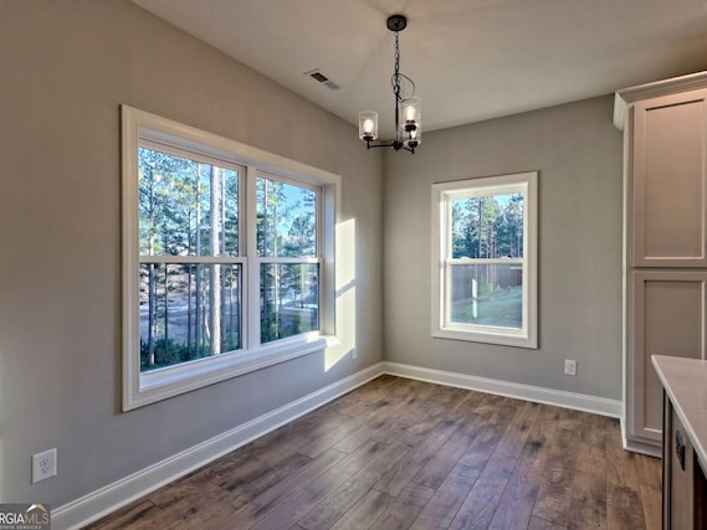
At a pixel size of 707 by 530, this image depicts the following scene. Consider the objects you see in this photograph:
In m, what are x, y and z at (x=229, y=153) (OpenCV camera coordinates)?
(-0.85, -0.77, 2.60)

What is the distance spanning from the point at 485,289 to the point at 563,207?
3.51 feet

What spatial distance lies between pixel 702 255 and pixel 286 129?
9.85 ft

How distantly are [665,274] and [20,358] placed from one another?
356 centimetres

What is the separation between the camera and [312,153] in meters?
3.29

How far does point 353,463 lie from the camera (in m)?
2.40

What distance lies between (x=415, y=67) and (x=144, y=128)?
5.98 ft

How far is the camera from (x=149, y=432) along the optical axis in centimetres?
218

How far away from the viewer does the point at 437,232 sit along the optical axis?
393 centimetres

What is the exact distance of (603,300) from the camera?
306 cm

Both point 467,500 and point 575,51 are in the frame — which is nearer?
point 467,500

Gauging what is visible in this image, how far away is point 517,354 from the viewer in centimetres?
348

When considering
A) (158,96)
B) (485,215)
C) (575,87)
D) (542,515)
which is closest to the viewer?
(542,515)

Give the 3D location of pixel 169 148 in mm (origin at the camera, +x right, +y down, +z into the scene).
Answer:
(-1158, -739, 2402)

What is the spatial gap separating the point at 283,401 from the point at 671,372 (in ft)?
8.34

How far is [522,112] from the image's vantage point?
339 cm

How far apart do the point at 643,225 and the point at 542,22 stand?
143 centimetres

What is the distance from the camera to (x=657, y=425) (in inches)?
92.4

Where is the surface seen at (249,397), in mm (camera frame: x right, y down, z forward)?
(-760, 973, 2756)

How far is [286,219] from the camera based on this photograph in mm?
3262

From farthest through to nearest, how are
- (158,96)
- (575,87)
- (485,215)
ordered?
(485,215)
(575,87)
(158,96)

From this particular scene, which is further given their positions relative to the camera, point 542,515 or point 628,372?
point 628,372

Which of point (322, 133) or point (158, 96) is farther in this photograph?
point (322, 133)
